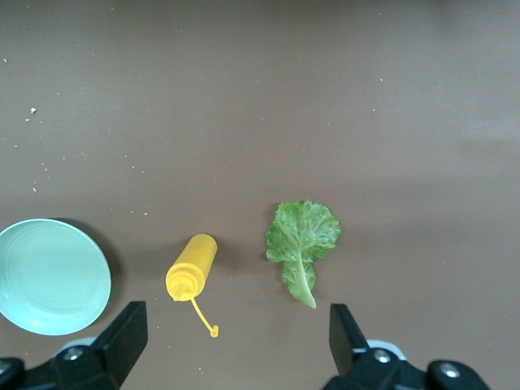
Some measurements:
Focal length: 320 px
### how far forward must the claw go to be level with the yellow squeeze bottle at (187, 276)
200 millimeters.

### Is the yellow squeeze bottle at (187, 276) on the gripper's line, within 39 millimeters? Reply YES or NO.
NO.

### How much more must the gripper move forward for its fingers to be level with the green lettuce leaf at (304, 231)?
332 millimeters.

### From the wrist camera, does the green lettuce leaf at (304, 231) show up left or right of the gripper?
Right.

